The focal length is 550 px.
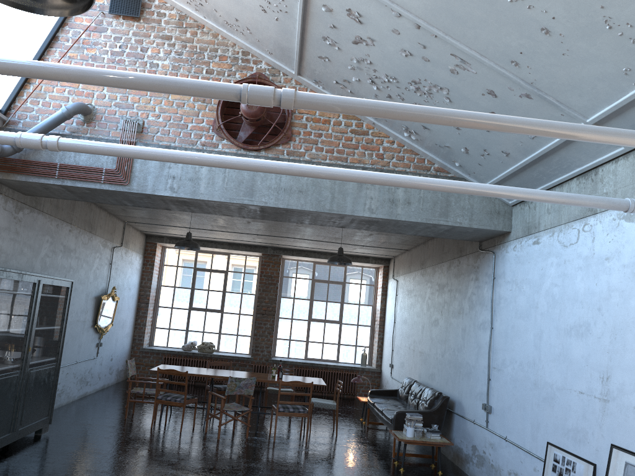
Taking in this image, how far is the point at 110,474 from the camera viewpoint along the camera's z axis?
256 inches

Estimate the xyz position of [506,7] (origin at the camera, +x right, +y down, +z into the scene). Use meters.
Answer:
(1.44, -1.75, 4.17)

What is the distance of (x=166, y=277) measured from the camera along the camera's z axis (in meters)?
15.9

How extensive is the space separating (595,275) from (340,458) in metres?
4.78

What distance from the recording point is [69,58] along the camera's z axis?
24.1 ft

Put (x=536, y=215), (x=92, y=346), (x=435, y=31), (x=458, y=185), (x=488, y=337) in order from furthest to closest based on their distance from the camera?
(x=92, y=346)
(x=488, y=337)
(x=536, y=215)
(x=435, y=31)
(x=458, y=185)

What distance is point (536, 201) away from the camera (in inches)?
161

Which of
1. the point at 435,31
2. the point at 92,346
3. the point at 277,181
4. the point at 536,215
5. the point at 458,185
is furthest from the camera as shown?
the point at 92,346

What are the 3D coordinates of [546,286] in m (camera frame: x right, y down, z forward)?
(2.59, 0.55, 6.21)

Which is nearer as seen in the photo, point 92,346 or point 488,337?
point 488,337

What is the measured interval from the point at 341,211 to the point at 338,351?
946 cm

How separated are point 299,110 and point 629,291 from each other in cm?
458

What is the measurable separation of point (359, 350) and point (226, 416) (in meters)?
6.12

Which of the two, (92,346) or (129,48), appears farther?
(92,346)

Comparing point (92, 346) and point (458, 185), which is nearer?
point (458, 185)

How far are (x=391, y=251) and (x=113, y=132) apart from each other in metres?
8.29

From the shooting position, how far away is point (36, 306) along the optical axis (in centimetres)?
739

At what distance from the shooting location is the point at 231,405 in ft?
30.5

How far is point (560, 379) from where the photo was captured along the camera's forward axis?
18.7 ft

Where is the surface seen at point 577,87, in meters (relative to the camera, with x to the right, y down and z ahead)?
(2.15, -1.25, 4.56)

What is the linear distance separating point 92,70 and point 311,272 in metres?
13.7

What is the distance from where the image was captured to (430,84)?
227 inches

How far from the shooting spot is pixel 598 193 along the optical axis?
5.35m
